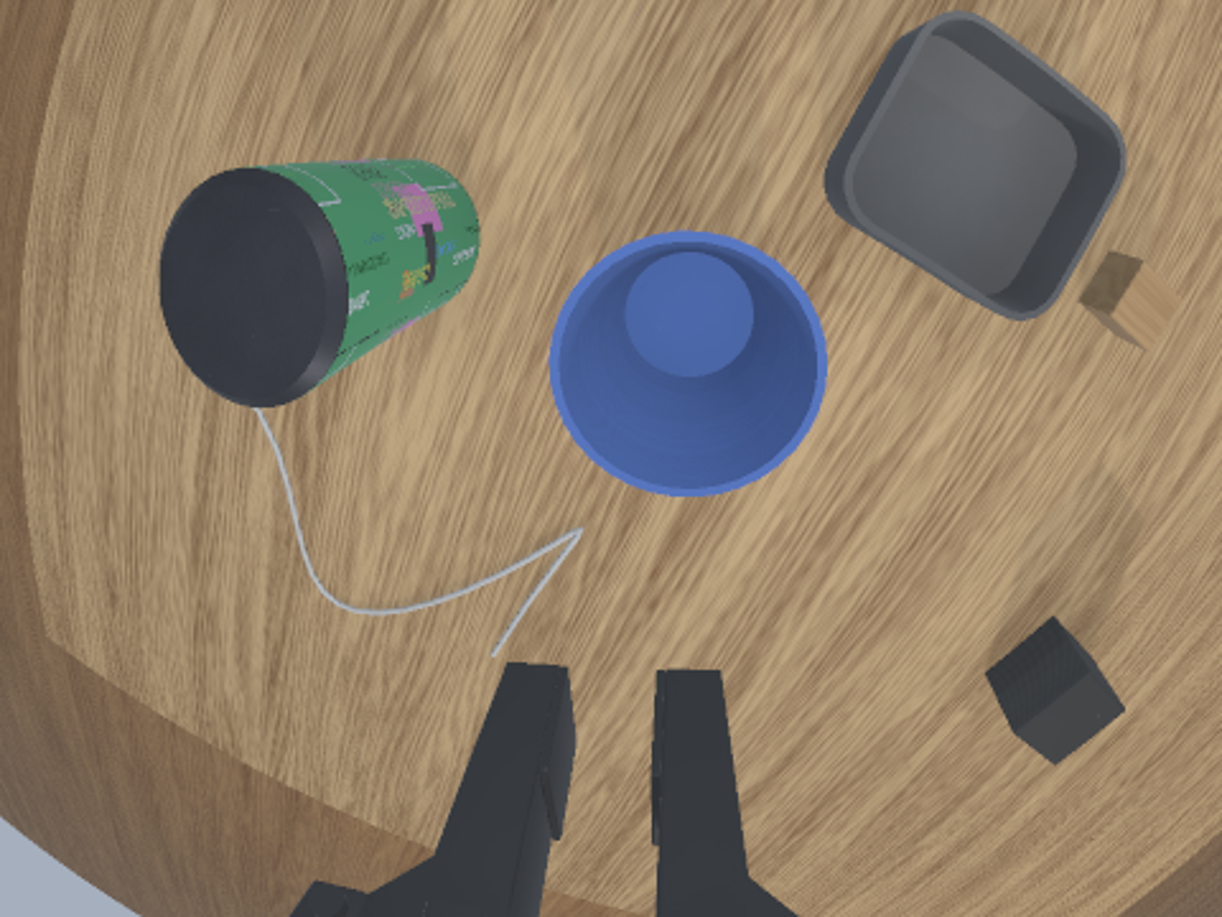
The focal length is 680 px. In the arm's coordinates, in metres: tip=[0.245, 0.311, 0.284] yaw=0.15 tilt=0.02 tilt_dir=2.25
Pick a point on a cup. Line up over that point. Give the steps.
Cup: at (688, 362)
Going straight down, the gripper lands at: (662, 368)
Error right in the picture: about 0.010 m
Error up in the picture: about 0.002 m
Picture right, in the arm's axes = (cos(yaw), sin(yaw)) = (cos(0.15), sin(0.15)) = (0.989, 0.149)
Picture up, in the arm's axes = (-sin(yaw), cos(yaw)) = (-0.149, 0.989)
Move = error right * picture right + error up * picture up = 0.010 * (0.989, 0.149) + 0.002 * (-0.149, 0.989) = (0.010, 0.003) m
Target = tip + move = (0.245, 0.311) + (0.010, 0.003) = (0.255, 0.314) m
Distance to move = sqrt(0.010^2 + 0.003^2) = 0.010 m
Lined up to begin with (within 0.02 m)? 0.010 < 0.02, so yes
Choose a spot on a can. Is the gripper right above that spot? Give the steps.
Can: at (309, 268)
Going straight down, the gripper lands at: (662, 368)
Error right in the picture: about -0.082 m
Error up in the picture: about 0.061 m
Picture right, in the arm's axes = (cos(yaw), sin(yaw)) = (cos(0.15), sin(0.15)) = (0.989, 0.149)
Picture up, in the arm's axes = (-sin(yaw), cos(yaw)) = (-0.149, 0.989)
Move = error right * picture right + error up * picture up = -0.082 * (0.989, 0.149) + 0.061 * (-0.149, 0.989) = (-0.090, 0.048) m
Target = tip + move = (0.245, 0.311) + (-0.090, 0.048) = (0.155, 0.359) m
Distance to move = sqrt((-0.090)^2 + 0.048^2) = 0.102 m
Lined up (within 0.02 m)? 0.102 >= 0.02, so no
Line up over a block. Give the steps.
Block: at (1129, 299)
Going straight down, the gripper lands at: (662, 368)
Error right in the picture: about 0.192 m
Error up in the picture: about 0.047 m
Picture right, in the arm's axes = (cos(yaw), sin(yaw)) = (cos(0.15), sin(0.15)) = (0.989, 0.149)
Picture up, in the arm's axes = (-sin(yaw), cos(yaw)) = (-0.149, 0.989)
Move = error right * picture right + error up * picture up = 0.192 * (0.989, 0.149) + 0.047 * (-0.149, 0.989) = (0.183, 0.075) m
Target = tip + move = (0.245, 0.311) + (0.183, 0.075) = (0.428, 0.386) m
Distance to move = sqrt(0.183^2 + 0.075^2) = 0.198 m
Lined up to begin with (within 0.02 m)? 0.198 >= 0.02, so no
